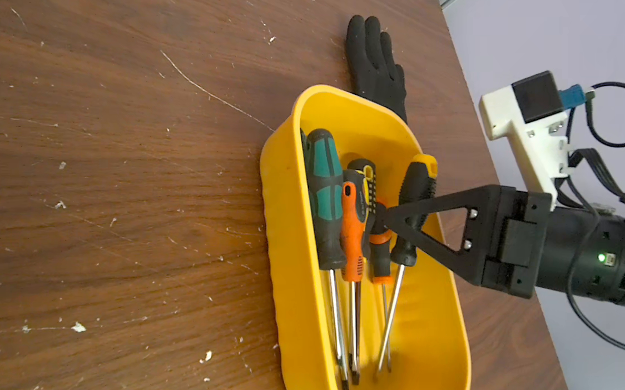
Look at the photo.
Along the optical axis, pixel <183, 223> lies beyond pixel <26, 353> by 7.8 cm.
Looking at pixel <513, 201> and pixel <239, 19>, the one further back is pixel <239, 19>.
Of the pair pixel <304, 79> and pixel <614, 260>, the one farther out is pixel <304, 79>.
